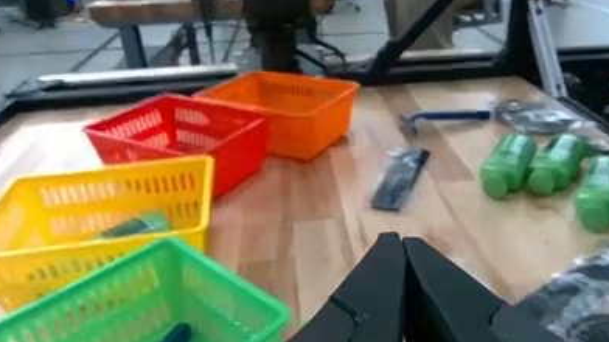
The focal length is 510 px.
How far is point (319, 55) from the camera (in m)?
0.79
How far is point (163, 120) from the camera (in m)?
0.62
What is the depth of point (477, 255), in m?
0.42
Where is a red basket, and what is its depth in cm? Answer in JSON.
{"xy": [174, 125], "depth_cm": 62.6}
